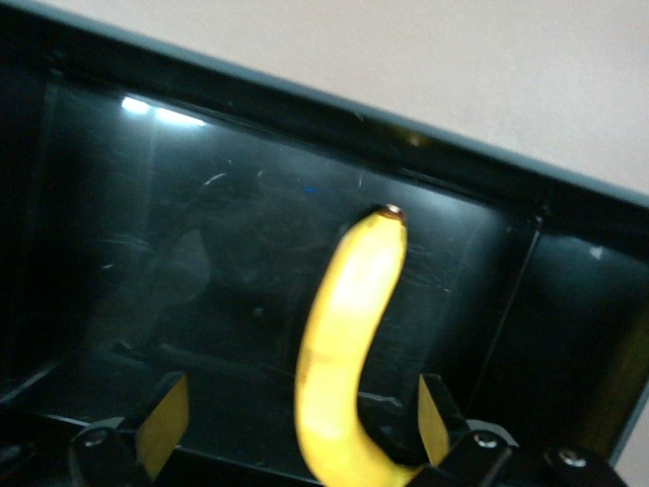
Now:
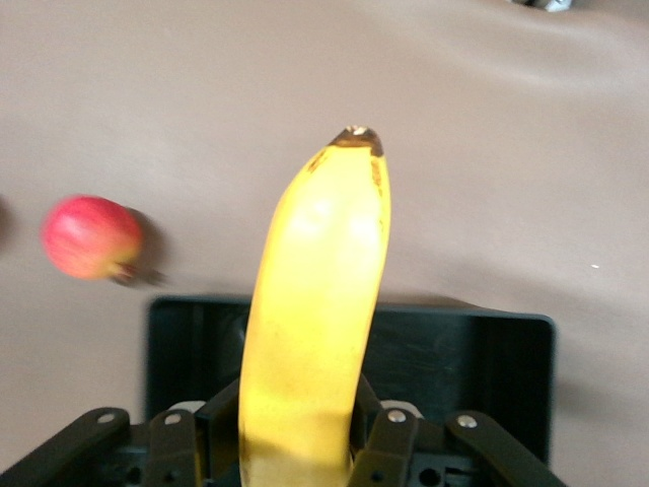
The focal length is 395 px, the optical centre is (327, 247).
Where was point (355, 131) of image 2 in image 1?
moved
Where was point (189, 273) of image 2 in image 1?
out of view
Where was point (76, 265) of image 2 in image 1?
out of view
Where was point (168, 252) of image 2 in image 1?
out of view
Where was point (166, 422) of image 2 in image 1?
on the gripper
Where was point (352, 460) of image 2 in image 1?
on the gripper
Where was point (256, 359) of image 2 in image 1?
moved
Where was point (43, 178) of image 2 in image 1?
out of view
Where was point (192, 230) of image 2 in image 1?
out of view
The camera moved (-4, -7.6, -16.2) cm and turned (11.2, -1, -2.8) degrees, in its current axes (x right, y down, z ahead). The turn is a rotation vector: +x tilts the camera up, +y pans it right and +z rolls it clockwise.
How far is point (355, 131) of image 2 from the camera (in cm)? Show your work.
Match in image 1: it moved, so can't triangulate
Estimated depth ≈ 11.4 cm
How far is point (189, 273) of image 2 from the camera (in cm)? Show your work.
Match in image 1: out of view, so can't triangulate
Estimated depth ≈ 40.2 cm
